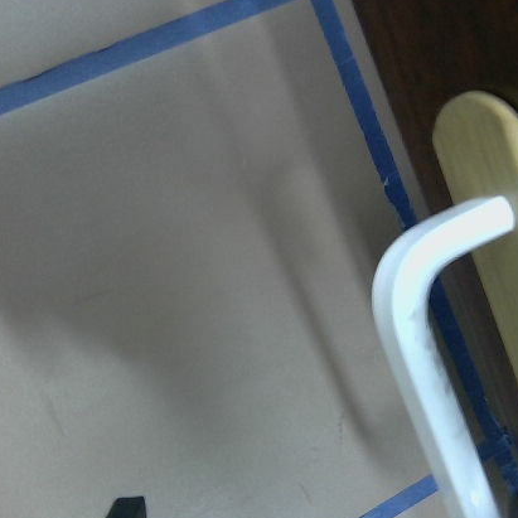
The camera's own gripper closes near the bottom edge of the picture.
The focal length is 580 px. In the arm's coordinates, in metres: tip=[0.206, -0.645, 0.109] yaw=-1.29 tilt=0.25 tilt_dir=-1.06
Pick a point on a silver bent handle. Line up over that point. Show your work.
Silver bent handle: pixel (437, 241)
Where the gripper would land: (248, 410)
Offset right in the image: about 0.021 m
Offset up in the image: about 0.071 m
Image right, in the arm's axes = (cos(yaw), sin(yaw)) = (cos(-1.29), sin(-1.29)) = (0.277, -0.961)
Image up, in the arm's axes = (-sin(yaw), cos(yaw)) = (0.961, 0.277)
Move = offset right * image right + offset up * image up = 0.021 * (0.277, -0.961) + 0.071 * (0.961, 0.277) = (0.074, -0.001) m
Goal = tip + move = (0.206, -0.645) + (0.074, -0.001) = (0.280, -0.646) m
Length of the move = sqrt(0.074^2 + (-0.001)^2) = 0.074 m
Lined up before the move (within 0.02 m)? 0.074 >= 0.02, so no
